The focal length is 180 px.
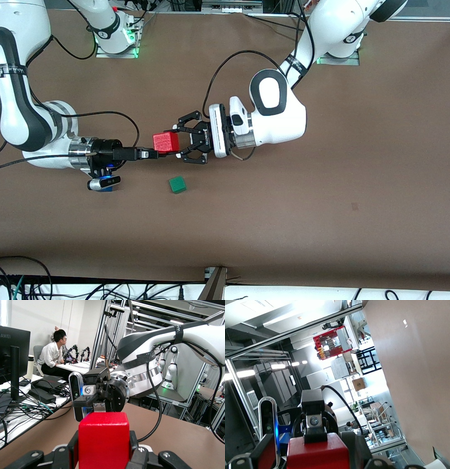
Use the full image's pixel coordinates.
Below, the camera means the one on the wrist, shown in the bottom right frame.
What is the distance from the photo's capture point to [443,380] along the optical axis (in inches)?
25.83

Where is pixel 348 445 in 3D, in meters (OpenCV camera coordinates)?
(0.015, 0.087, 0.267)

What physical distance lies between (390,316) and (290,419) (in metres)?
0.839

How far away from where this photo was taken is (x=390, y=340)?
3.583 feet

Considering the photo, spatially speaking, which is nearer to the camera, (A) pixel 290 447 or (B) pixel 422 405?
(A) pixel 290 447

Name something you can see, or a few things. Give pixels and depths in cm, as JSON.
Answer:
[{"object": "red block", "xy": [318, 463], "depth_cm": 13.6}]

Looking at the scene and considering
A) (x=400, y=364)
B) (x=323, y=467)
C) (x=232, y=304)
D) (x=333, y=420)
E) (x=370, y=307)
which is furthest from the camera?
(x=232, y=304)

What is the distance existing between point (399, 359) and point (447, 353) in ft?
1.568

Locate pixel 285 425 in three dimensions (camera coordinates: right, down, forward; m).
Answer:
(-0.083, 0.065, 0.291)

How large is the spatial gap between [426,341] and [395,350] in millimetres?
386

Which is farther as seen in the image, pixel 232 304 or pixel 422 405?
pixel 232 304

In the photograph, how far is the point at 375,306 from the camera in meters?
1.127

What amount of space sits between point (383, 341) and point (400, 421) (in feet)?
2.387

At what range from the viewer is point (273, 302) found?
3.053 m

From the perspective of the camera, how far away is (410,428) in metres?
1.355

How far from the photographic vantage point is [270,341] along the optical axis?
149.5 centimetres

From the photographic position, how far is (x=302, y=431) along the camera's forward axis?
0.171m

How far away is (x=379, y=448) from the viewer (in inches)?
74.72
